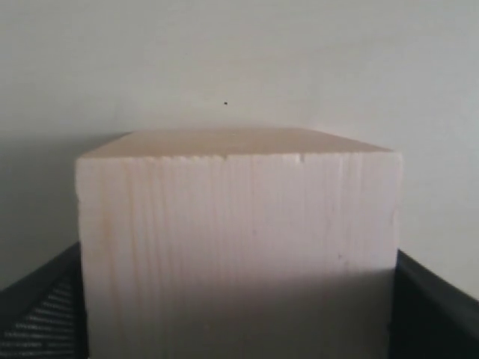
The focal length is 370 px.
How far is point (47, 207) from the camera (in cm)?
15.7
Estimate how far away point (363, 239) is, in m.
0.082
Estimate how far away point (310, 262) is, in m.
0.082
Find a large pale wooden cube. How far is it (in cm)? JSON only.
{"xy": [235, 243], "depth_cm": 7.9}
